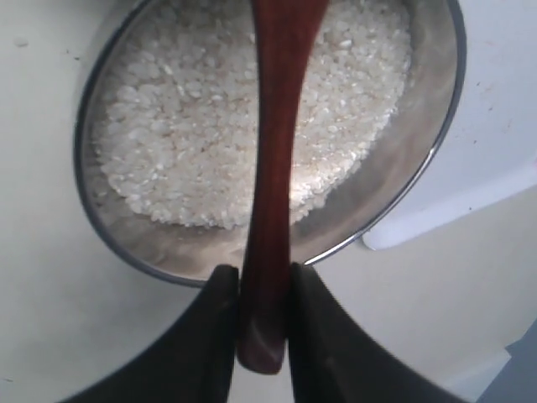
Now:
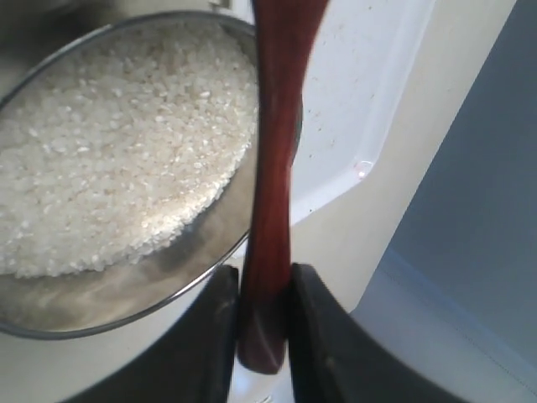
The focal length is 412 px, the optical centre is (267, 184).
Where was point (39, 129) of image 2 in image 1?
[175, 68]
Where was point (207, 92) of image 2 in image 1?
[348, 41]
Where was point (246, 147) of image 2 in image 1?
[390, 112]
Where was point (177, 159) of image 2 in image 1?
[311, 119]
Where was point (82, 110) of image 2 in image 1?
[217, 54]
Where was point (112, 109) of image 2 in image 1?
[246, 57]
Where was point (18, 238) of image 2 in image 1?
[154, 179]
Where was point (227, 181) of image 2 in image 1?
[366, 153]
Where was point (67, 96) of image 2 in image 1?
[202, 35]
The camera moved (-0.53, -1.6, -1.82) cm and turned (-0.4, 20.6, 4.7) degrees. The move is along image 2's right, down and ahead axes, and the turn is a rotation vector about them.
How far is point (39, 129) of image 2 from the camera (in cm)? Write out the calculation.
Match in image 1: (175, 68)
Lens distortion: small
With the camera's turn undone = (175, 68) rotated by (0.4, -20.6, -4.7) degrees = (-15, 61)
Disparity in y = 61 - 129 = -68 px
Pixels from centre = 61 - 184 = -123 px
Depth = (focal length * move down - pixels from centre * move ahead) / disparity = (412 * (-1.6) - (-123) * (-1.82)) / (-68) = (-659.2 - 223.86) / (-68) = -883.06 / (-68) = 13.0 cm
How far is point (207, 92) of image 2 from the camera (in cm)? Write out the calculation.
Match in image 1: (348, 41)
Lens distortion: small
With the camera's turn undone = (348, 41) rotated by (0.4, -20.6, -4.7) degrees = (186, 38)
Disparity in y = 38 - 92 = -54 px
Pixels from centre = 38 - 184 = -146 px
Depth = (focal length * move down - pixels from centre * move ahead) / disparity = (412 * (-1.6) - (-146) * (-1.82)) / (-54) = (-659.2 - 265.72) / (-54) = -924.92 / (-54) = 17.1 cm
